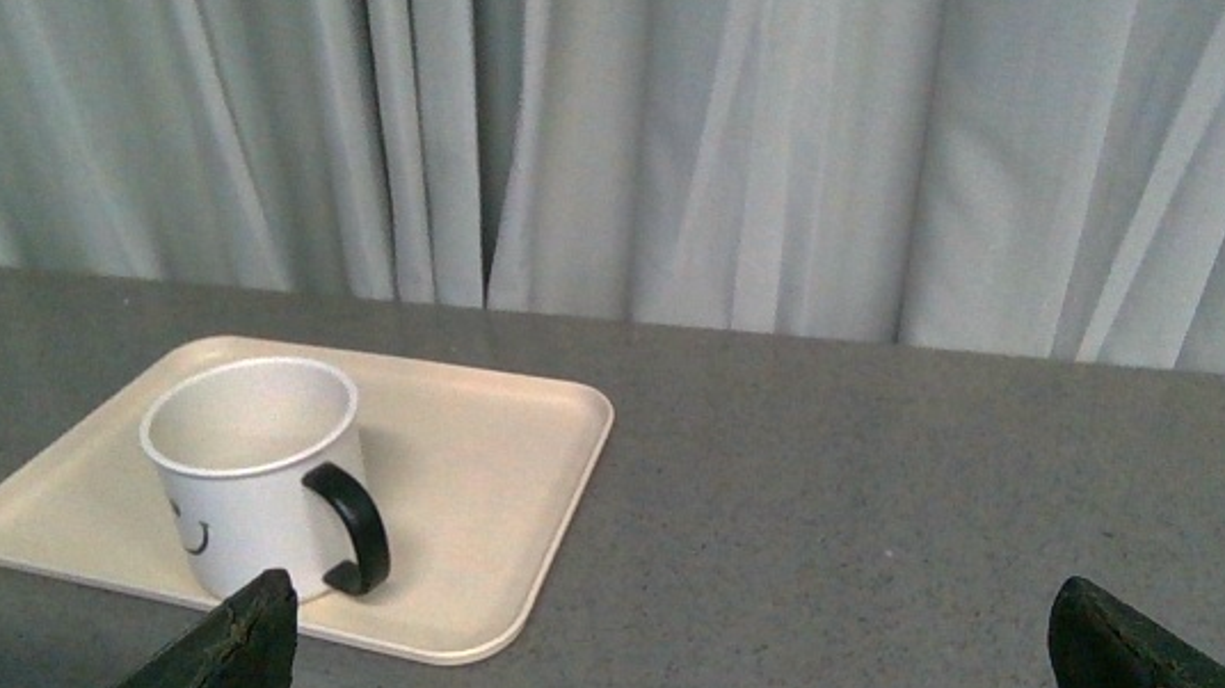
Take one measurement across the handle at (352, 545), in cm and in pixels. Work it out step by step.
Actual size ≈ 6.0 cm
Opposite edges: (334, 465), (363, 592)
Size in pixels = √((363 - 334)² + (592 - 465)²) = 130 px
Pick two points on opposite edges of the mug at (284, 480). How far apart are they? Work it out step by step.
Actual size ≈ 8.4 cm
Opposite edges: (169, 503), (362, 465)
Size in pixels = √((362 - 169)² + (503 - 465)²) = 197 px
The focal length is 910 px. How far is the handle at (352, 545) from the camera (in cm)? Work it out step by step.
Distance = focal length × actual size / size in pixels = 910 × 6.0 / 130 = 42.0 cm
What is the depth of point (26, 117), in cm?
69.6
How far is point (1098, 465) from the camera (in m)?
0.526
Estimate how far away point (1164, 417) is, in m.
0.569
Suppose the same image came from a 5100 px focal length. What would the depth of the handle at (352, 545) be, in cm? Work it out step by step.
Distance = focal length × actual size / size in pixels = 5100 × 6.0 / 130 = 235.4 cm
